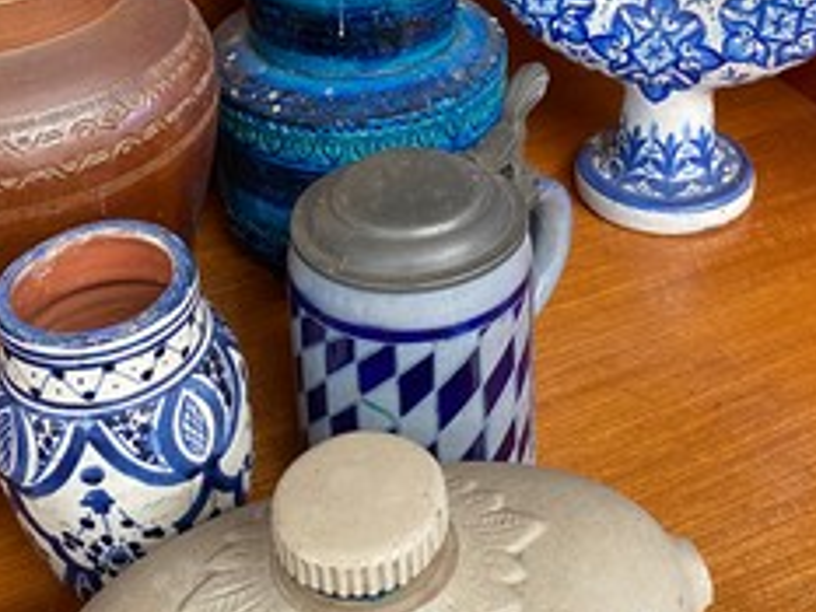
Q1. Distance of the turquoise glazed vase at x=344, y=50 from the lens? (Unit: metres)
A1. 0.843 m

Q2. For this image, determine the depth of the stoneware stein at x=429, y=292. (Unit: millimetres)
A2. 703 mm

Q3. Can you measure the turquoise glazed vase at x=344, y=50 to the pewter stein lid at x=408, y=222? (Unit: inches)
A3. 5.9 in

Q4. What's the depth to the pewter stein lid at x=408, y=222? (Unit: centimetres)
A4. 70.7 cm

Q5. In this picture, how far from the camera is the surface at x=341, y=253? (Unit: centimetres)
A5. 70.8 cm

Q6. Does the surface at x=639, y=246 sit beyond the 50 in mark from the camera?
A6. no

